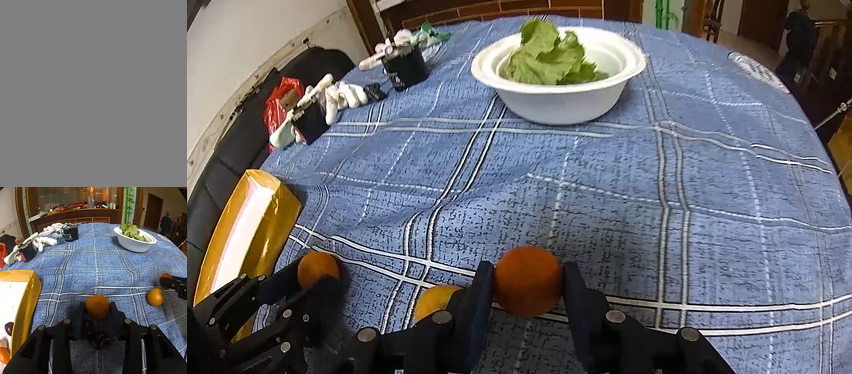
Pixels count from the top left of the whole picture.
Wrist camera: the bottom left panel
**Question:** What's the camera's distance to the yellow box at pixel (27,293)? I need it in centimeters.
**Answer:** The yellow box at pixel (27,293) sits about 11.7 cm away.

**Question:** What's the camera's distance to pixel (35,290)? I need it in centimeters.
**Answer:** Pixel (35,290) sits about 13.9 cm away.

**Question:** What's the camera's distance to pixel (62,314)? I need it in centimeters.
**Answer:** Pixel (62,314) sits about 12.1 cm away.

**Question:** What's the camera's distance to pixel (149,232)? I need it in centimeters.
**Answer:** Pixel (149,232) sits about 39.0 cm away.

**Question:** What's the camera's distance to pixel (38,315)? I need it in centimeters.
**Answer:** Pixel (38,315) sits about 12.4 cm away.

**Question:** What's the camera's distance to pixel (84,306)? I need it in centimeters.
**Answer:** Pixel (84,306) sits about 11.1 cm away.

